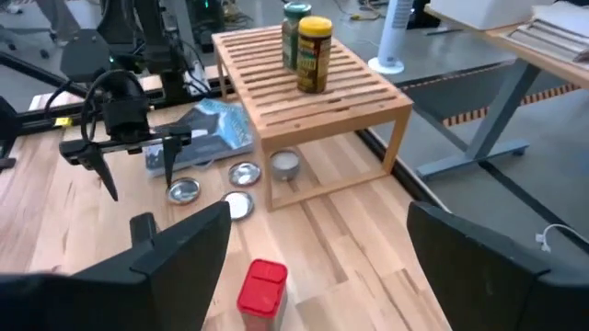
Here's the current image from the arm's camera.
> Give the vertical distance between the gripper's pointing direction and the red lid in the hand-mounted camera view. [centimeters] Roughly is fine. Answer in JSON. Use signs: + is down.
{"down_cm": 20}
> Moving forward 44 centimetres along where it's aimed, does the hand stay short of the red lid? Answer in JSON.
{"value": false}
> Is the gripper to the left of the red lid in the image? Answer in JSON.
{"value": false}
